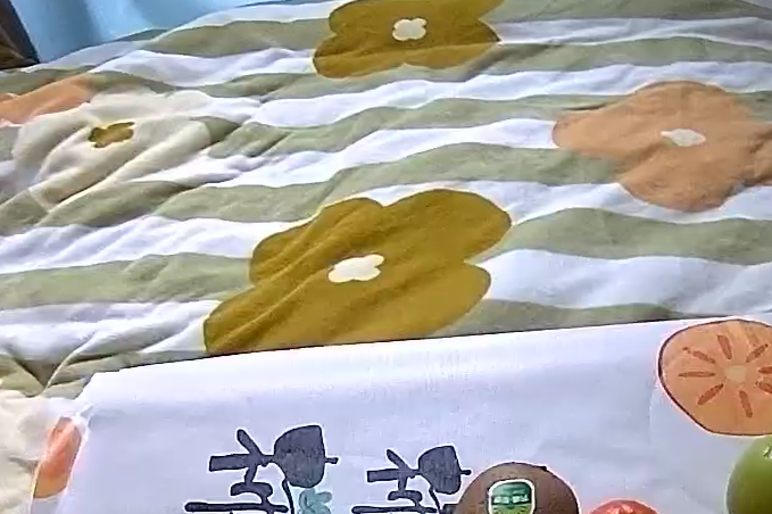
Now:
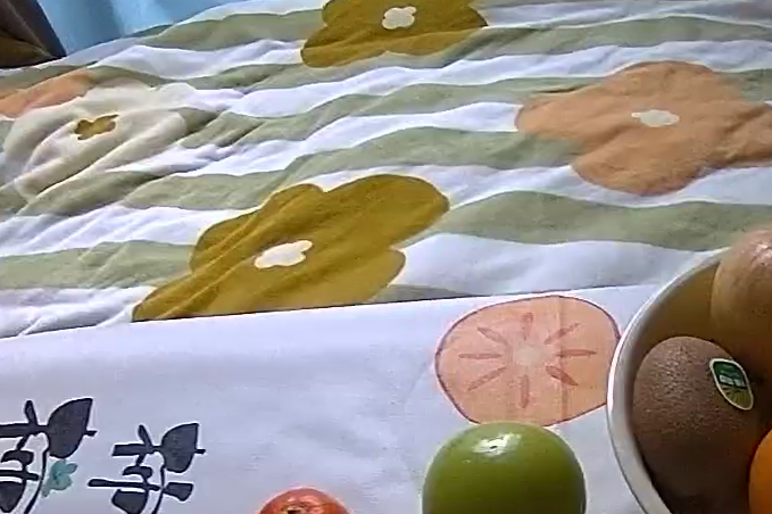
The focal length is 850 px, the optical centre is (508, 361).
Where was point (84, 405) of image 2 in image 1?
[313, 432]
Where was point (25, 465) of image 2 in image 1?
[265, 497]
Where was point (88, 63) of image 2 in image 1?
[85, 67]
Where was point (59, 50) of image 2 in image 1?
[34, 53]
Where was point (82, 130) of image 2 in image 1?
[96, 137]
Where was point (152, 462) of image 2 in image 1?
[418, 485]
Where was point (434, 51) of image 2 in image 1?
[453, 65]
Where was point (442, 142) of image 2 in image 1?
[489, 158]
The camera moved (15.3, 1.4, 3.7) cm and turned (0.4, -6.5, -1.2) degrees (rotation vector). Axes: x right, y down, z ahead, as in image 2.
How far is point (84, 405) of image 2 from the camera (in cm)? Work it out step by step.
Same point in image 1: (313, 432)
Lens distortion: too large to triangulate
Estimated depth ≈ 36.9 cm
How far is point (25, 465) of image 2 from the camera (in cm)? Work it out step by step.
Same point in image 1: (265, 497)
Lens distortion: too large to triangulate
Estimated depth ≈ 34.4 cm
